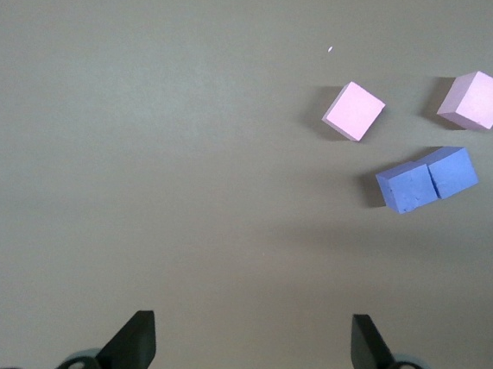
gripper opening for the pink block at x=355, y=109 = 6.2 centimetres
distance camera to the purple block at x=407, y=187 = 50.3 centimetres
